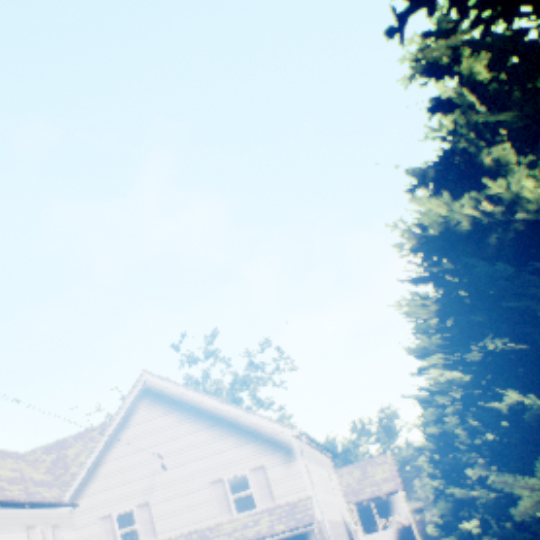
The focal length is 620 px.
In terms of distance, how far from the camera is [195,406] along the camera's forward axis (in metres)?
24.9

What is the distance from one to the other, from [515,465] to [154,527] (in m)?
17.8

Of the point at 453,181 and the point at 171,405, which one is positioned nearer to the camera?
the point at 453,181

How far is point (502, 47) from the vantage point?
179 inches

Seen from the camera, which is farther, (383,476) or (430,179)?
(383,476)

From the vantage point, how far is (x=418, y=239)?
15.4 m

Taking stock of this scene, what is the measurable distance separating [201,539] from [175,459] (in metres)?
3.38

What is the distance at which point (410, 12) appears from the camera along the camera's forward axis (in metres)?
5.91

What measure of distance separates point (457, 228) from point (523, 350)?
1905 mm

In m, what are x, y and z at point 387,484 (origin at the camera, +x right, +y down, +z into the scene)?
(12.27, 23.07, 65.80)

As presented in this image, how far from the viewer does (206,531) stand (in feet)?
74.5

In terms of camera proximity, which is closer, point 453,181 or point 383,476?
point 453,181

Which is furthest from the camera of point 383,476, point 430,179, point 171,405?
point 383,476

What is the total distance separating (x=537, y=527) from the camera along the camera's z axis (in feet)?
13.2

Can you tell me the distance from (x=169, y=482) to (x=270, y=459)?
4.28 m

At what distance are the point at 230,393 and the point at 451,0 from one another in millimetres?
48195

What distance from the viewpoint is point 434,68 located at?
11261mm

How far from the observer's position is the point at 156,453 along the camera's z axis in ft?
80.5

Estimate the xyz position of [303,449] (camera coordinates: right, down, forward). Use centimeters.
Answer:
(126, 708, 2390)

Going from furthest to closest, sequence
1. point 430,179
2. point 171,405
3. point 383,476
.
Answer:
point 383,476
point 171,405
point 430,179

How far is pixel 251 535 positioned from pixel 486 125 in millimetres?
17021

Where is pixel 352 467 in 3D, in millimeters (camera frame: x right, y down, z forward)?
(9274, 22937, 70957)

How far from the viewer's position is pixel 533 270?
9.56m
